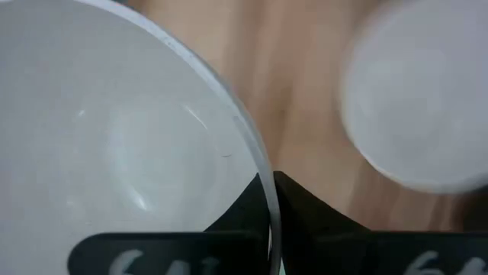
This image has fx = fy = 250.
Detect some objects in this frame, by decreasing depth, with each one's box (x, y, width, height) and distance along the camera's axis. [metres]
white plate: [342, 0, 146, 192], 0.255 m
white plate: [0, 0, 257, 275], 0.131 m

